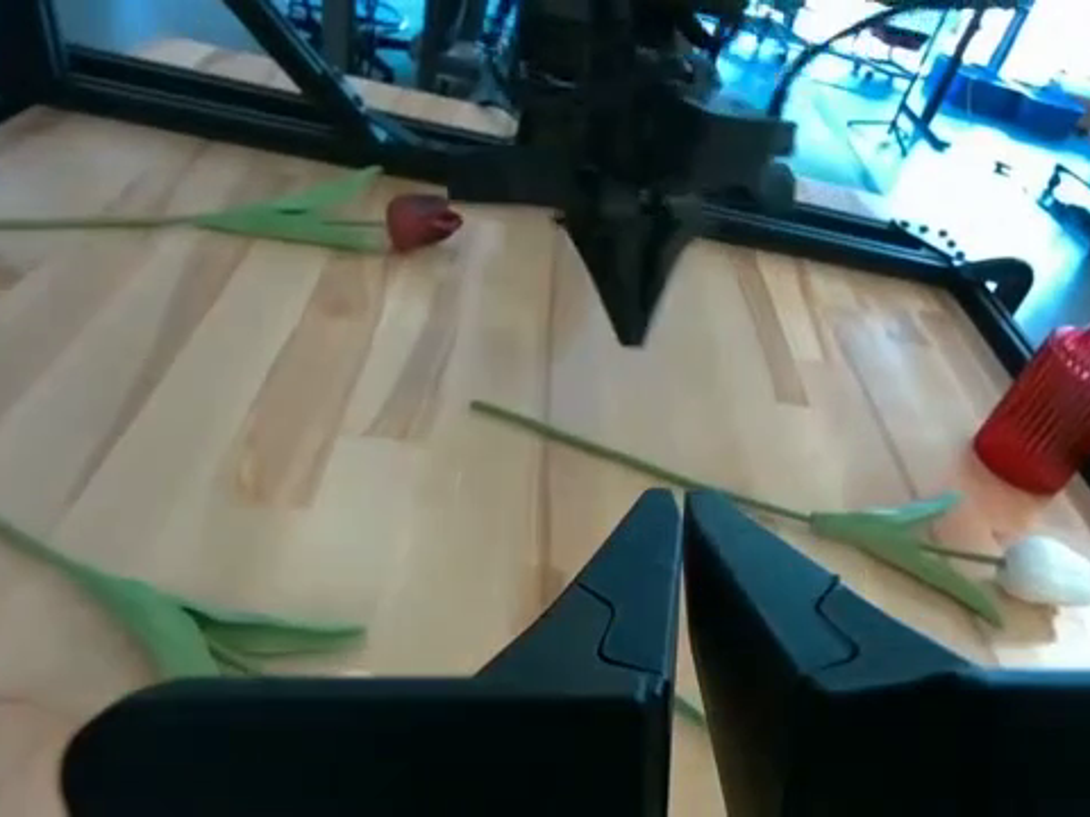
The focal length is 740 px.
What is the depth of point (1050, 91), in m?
4.214
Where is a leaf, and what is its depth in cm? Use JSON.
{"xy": [864, 532], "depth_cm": 37.5}
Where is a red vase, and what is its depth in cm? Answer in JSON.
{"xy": [1086, 382], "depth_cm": 40.0}
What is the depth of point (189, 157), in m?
0.511
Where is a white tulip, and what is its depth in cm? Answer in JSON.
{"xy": [1045, 570], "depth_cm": 35.9}
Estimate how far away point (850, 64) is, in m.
4.422
